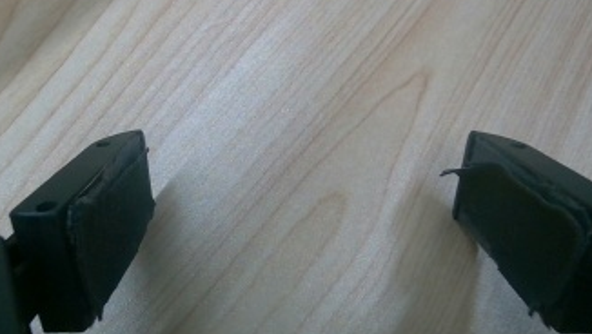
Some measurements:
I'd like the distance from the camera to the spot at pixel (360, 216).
10.2 cm

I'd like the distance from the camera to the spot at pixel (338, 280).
9.5 cm

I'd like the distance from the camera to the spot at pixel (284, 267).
9.6 cm

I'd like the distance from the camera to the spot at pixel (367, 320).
9.2 cm

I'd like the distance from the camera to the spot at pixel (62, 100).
11.1 cm

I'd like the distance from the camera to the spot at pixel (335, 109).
11.5 cm

